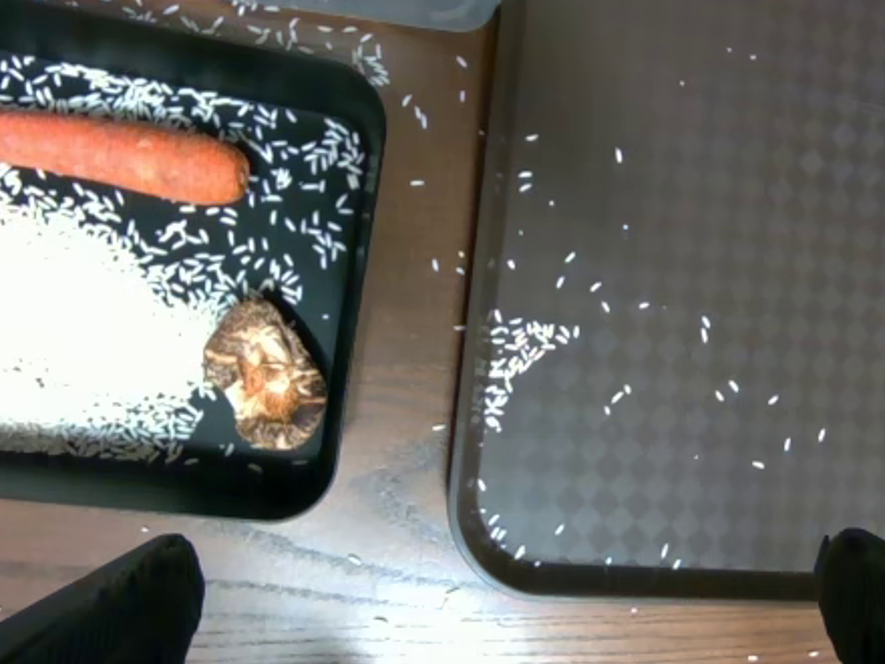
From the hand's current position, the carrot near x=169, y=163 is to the left.
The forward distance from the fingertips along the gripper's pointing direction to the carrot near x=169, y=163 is 193mm.
